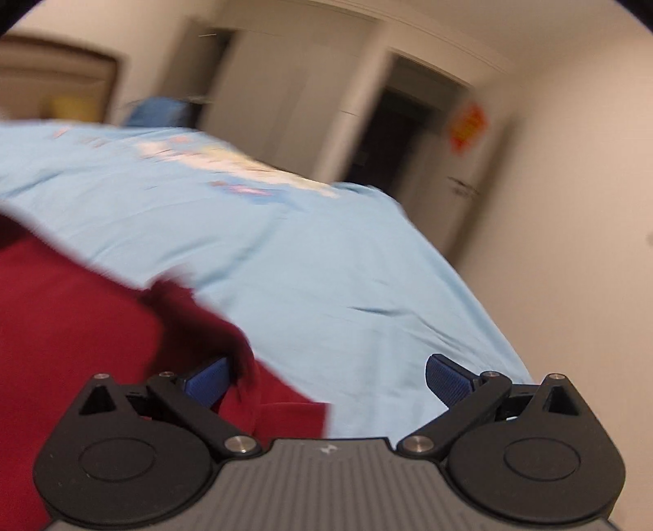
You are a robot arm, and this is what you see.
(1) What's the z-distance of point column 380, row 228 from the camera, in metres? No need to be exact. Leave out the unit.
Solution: 0.79
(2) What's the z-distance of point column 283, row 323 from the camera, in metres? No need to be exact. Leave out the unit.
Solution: 0.28
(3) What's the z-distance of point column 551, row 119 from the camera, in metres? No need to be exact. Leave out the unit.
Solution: 1.52
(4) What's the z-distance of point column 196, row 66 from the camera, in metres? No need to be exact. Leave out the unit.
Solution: 2.48
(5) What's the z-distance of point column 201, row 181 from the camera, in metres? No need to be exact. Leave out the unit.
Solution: 0.70
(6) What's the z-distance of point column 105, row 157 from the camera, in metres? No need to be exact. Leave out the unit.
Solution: 0.62
